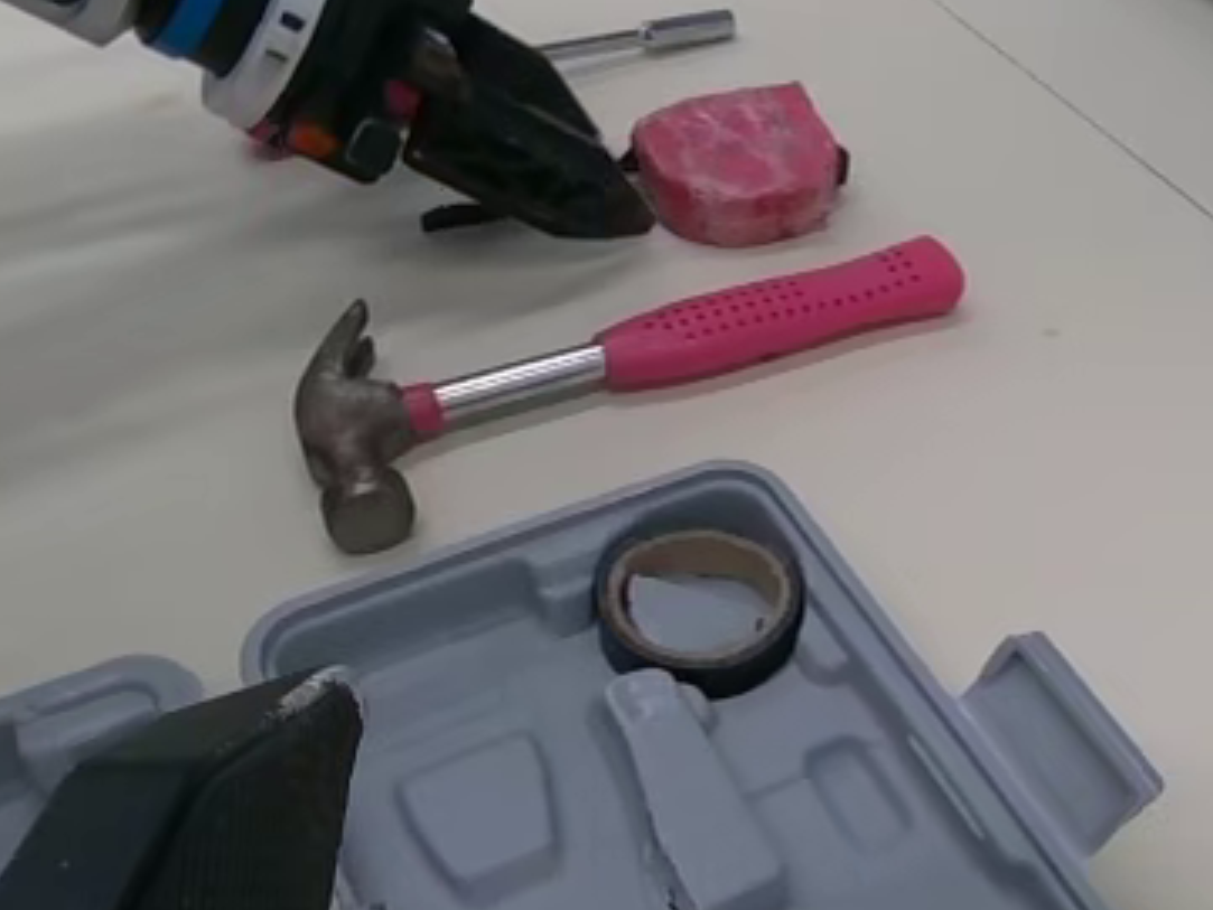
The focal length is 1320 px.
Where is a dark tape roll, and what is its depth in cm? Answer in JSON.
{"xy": [687, 552], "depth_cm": 28.2}
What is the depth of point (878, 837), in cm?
24.2
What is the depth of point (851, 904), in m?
0.233
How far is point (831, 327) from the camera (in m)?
0.339
